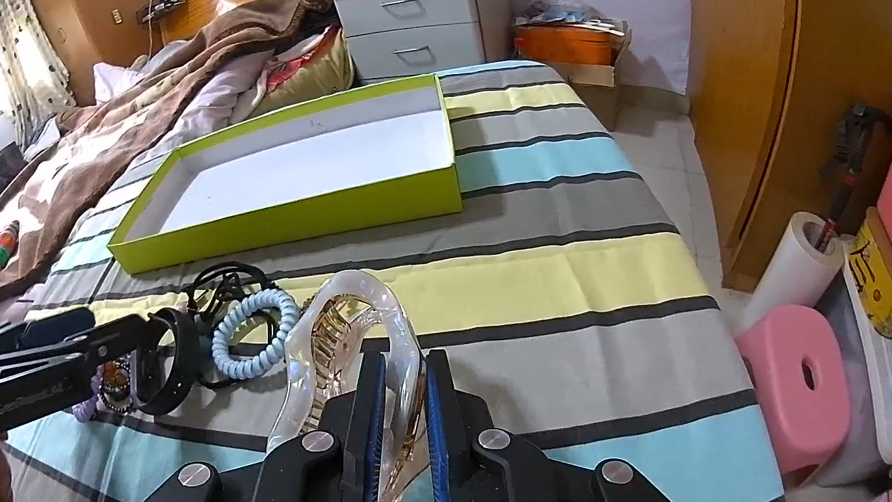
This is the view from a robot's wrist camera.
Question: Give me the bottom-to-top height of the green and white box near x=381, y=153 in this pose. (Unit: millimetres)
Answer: 32 mm

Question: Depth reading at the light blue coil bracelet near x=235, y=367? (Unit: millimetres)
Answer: 182 mm

